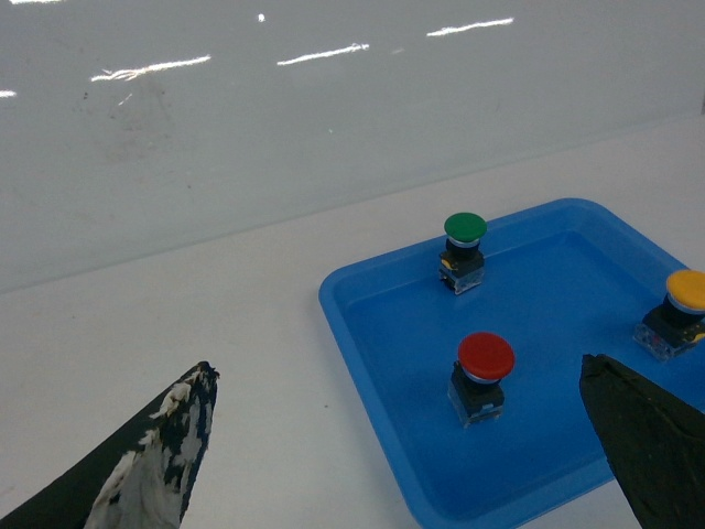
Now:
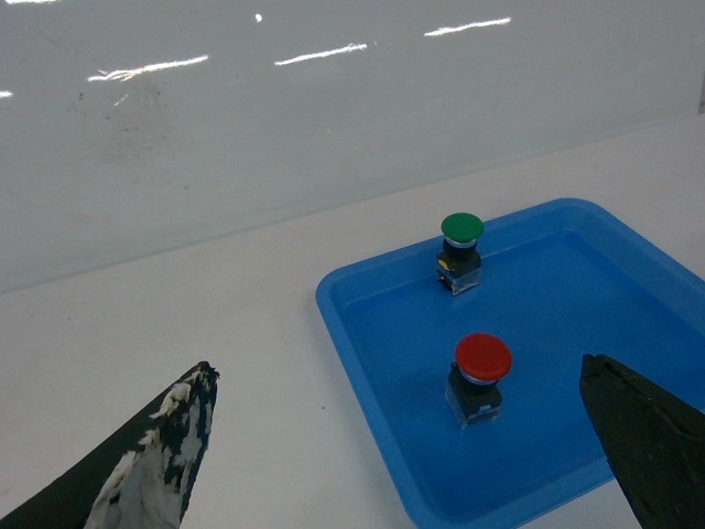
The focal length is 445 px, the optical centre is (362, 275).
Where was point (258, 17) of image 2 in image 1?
[261, 16]
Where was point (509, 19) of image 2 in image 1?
[512, 19]
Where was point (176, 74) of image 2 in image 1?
[180, 73]
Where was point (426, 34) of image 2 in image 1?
[429, 34]
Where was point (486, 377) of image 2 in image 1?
[489, 376]
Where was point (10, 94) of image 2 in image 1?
[14, 93]
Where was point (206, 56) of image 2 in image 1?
[209, 56]
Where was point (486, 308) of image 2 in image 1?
[488, 307]
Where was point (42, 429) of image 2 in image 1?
[46, 426]
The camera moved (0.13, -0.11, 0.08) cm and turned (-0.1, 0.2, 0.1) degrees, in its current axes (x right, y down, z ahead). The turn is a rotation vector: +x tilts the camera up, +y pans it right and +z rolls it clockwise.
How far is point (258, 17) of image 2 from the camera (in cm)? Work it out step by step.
In image 1: (261, 16)
Lens distortion: small
Corrected for the turn = (261, 16) rotated by (0.1, -0.2, -0.1) degrees = (259, 15)
Parallax in y = 15 - 17 = -2 px, too small to triangulate
Depth by eye ≈ 47.4 cm
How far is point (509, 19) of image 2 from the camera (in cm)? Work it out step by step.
In image 1: (512, 19)
Lens distortion: small
Corrected for the turn = (512, 19) rotated by (0.1, -0.2, -0.1) degrees = (510, 18)
Parallax in x = 510 - 509 = 1 px, too small to triangulate
Depth by eye ≈ 55.2 cm
